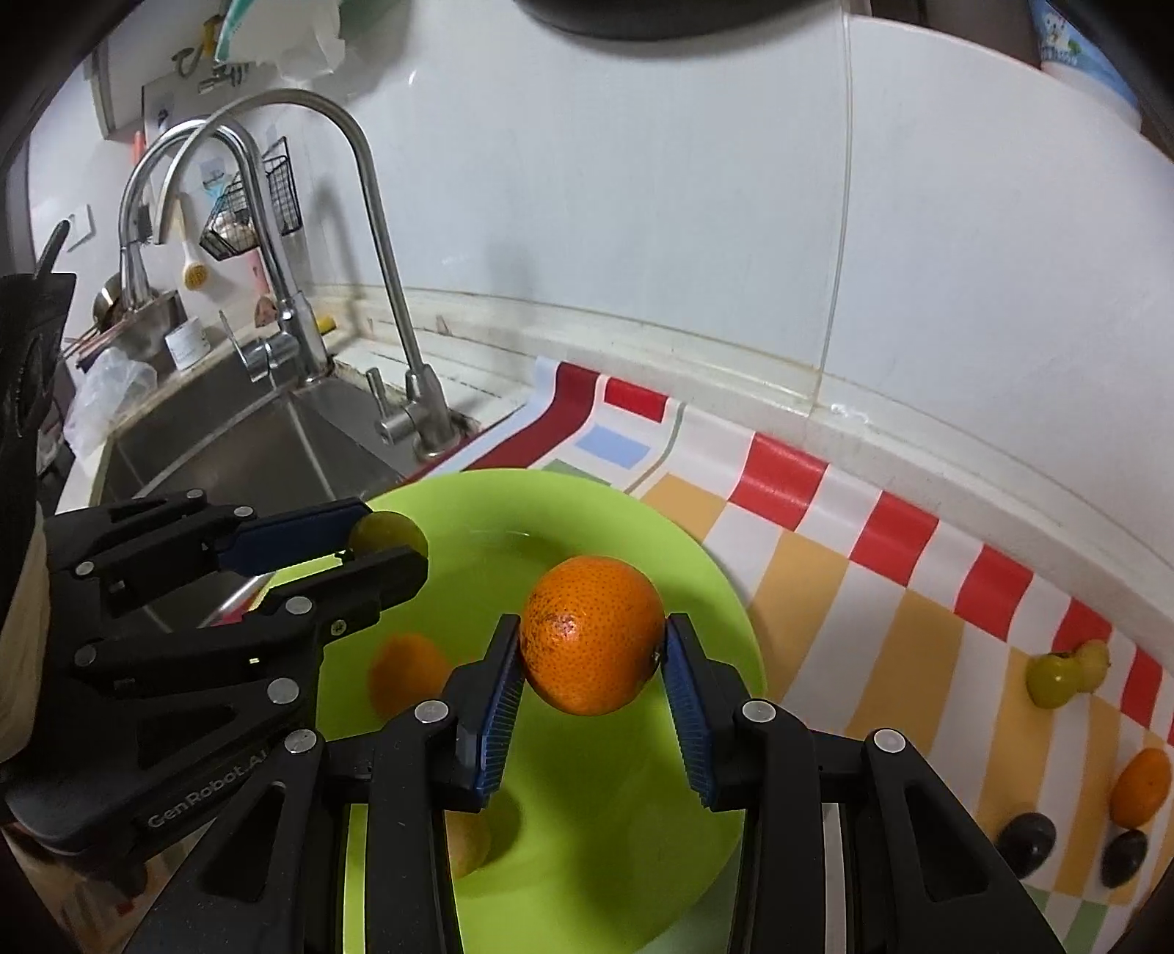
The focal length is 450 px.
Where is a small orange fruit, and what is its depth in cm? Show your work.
Position in the image: (593, 617)
Edge pixels: (522, 619), (655, 651)
Apparent size = √((655 - 522)² + (651 - 619)²) = 137 px
True size ≈ 3.3 cm
Distance = focal length × true size / apparent size = 450 × 3.3 / 137 = 10.8 cm
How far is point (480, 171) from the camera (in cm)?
24.9
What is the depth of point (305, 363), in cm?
42.1
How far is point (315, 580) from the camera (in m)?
0.105
